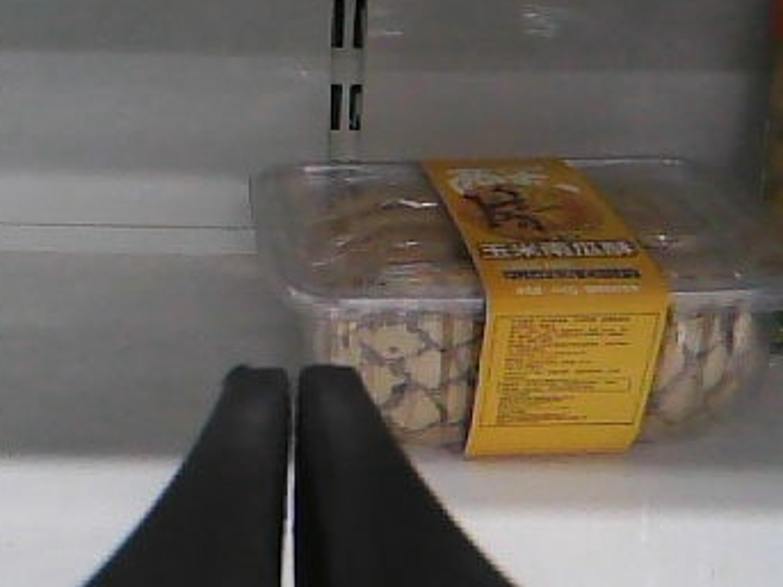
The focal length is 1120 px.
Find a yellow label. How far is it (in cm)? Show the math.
Position in the image: (576, 293)
Endpoints: (487, 311), (666, 285)
Size in pixels = sqrt((666 - 487)**2 + (311 - 285)**2) = 181 px
Physical size ~ 7.2 cm
Distance = focal length * physical size / size in pixels = 1120 * 7.2 / 181 = 44.6 cm
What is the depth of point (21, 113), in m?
0.66
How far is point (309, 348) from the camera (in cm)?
48.2
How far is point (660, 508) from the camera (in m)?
0.45
